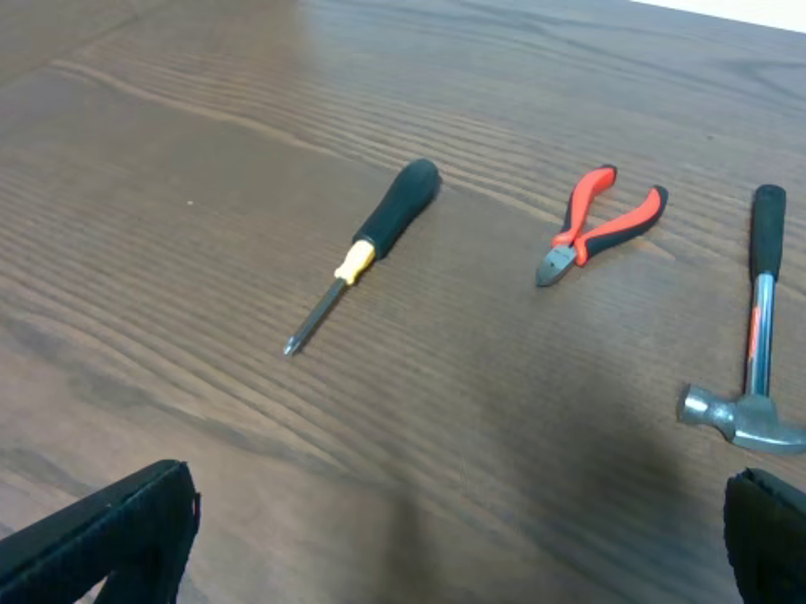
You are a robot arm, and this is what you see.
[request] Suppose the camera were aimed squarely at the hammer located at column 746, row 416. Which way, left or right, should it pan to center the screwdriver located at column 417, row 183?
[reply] left
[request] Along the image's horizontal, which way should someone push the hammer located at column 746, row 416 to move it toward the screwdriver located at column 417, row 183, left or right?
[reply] left
